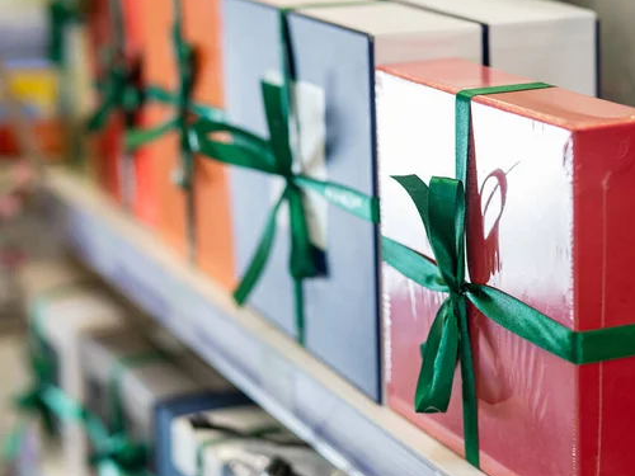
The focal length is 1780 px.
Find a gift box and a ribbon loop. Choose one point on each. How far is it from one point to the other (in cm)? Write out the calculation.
Gift box: at (62, 347), depth ≈ 157.1 cm
Ribbon loop: at (440, 361), depth ≈ 92.6 cm
Gap in the image plane ≈ 31.4 cm
Depth gap = 157.1 − 92.6 = 64.5 cm
Total distance = √(gap in the image plane² + depth gap²) = √(31.4² + 64.5²) = 71.7 cm
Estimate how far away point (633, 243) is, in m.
0.843
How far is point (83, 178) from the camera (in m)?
1.664
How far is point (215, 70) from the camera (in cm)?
124.9
